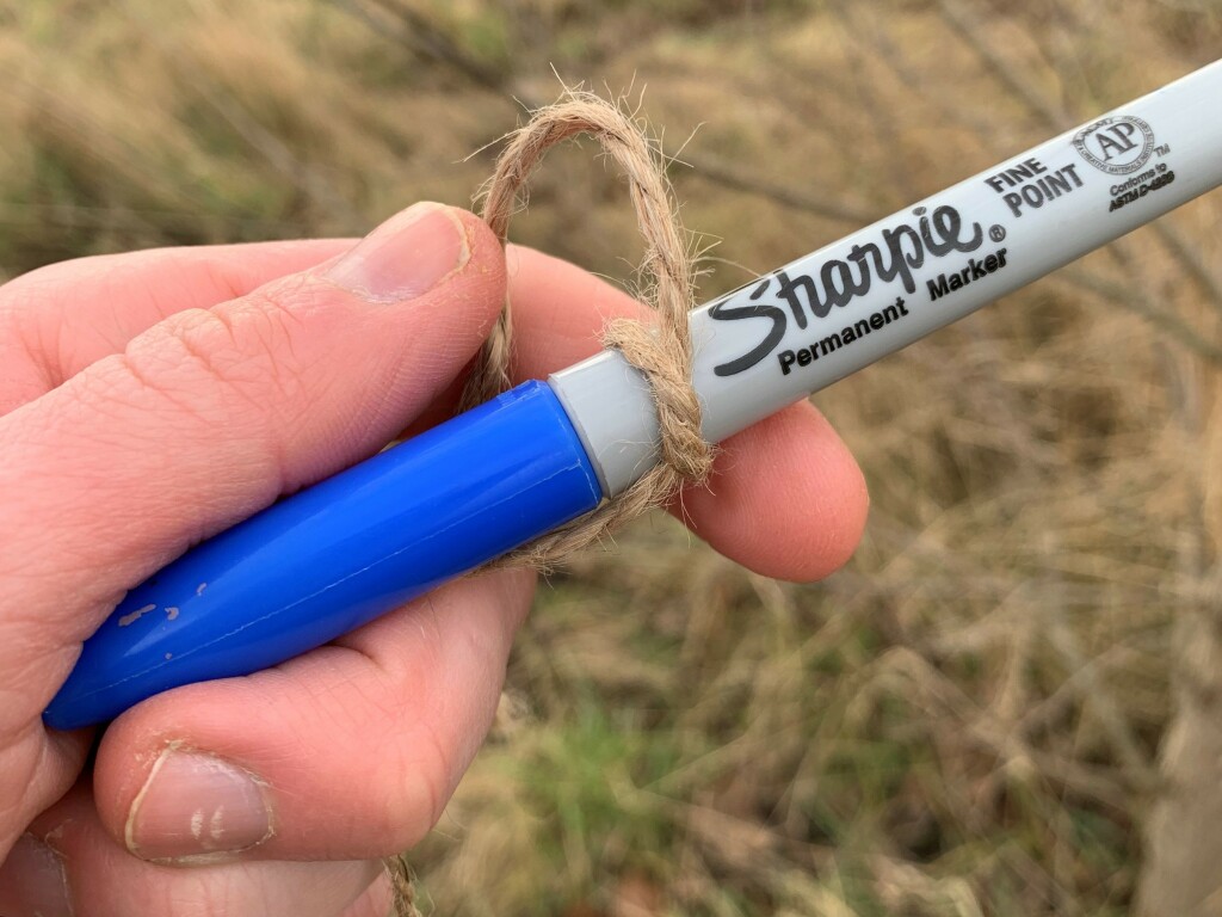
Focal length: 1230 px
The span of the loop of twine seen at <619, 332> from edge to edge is 2 cm.
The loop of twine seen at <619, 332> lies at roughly 11 cm from the camera.
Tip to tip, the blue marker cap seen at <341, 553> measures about 5 cm.
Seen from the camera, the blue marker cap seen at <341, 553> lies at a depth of 10 cm.
